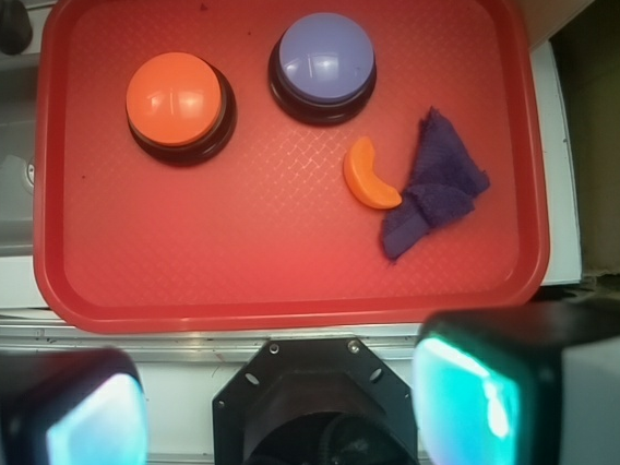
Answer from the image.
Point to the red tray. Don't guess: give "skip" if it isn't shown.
(279, 290)
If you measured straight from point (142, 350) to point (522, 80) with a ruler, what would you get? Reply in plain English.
Somewhere around 38.7cm.
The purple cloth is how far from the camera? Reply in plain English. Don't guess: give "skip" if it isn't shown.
27.9cm or so.
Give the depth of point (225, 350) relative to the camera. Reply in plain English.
27.9cm, roughly.
